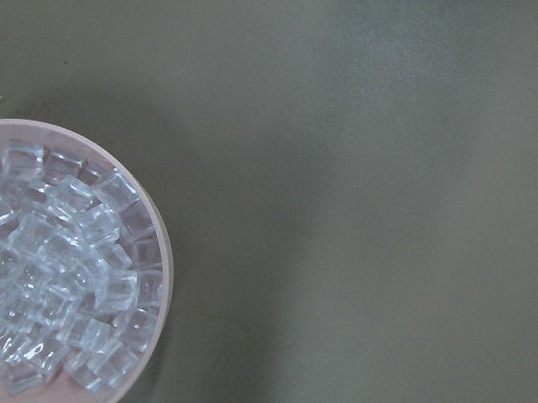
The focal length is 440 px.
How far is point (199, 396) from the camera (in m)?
0.357
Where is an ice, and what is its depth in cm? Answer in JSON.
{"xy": [60, 164], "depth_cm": 31.3}
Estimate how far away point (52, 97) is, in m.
0.371
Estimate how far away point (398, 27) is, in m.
0.374
